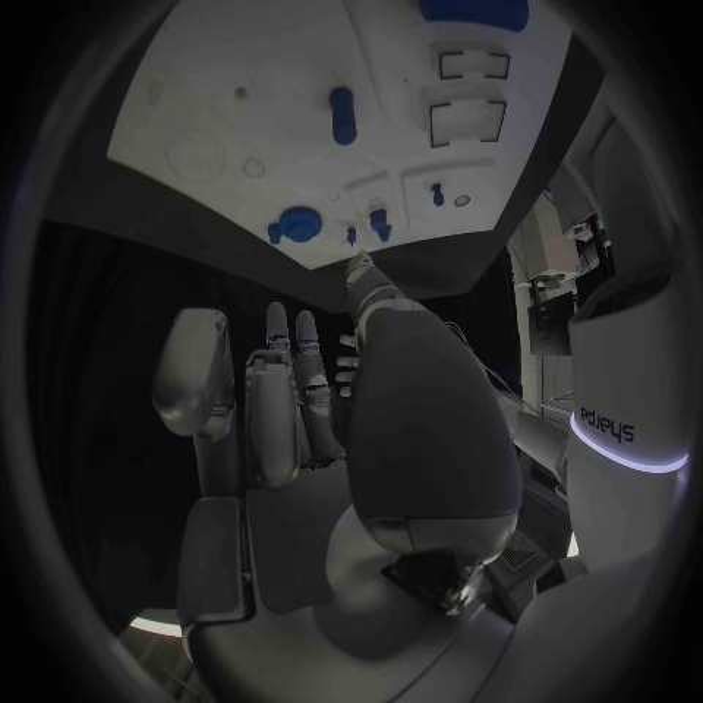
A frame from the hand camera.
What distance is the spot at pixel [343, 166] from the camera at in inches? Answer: 7.0
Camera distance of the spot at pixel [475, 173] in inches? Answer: 6.6
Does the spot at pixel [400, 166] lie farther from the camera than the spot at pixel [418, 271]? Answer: no
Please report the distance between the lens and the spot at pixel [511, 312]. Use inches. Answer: 45.6
